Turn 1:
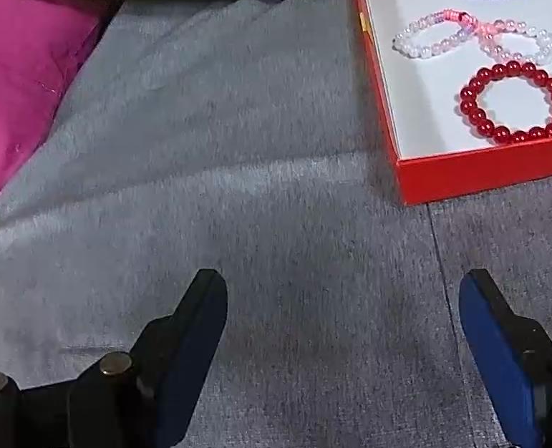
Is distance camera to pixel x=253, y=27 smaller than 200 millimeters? No.
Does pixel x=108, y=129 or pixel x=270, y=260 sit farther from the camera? Pixel x=108, y=129.
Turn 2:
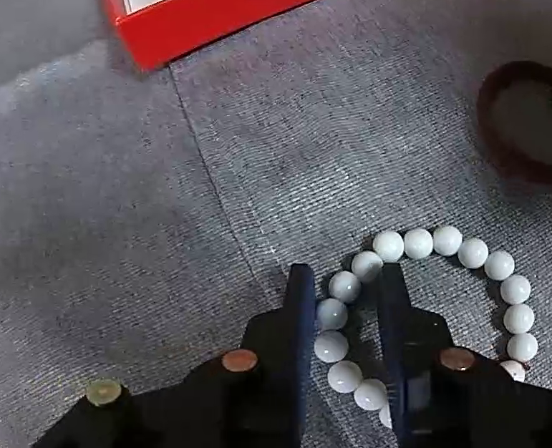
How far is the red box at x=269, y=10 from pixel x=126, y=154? Around 85 millimeters.
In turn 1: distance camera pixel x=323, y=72 Around 285 millimeters.
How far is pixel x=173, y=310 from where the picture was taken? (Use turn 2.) Around 138 millimeters.
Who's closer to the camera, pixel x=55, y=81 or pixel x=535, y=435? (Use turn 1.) Pixel x=535, y=435.
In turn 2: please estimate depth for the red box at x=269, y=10 Around 173 millimeters.
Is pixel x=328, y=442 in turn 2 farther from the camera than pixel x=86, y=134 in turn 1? No.
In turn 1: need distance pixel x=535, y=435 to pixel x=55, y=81 Around 467 millimeters.
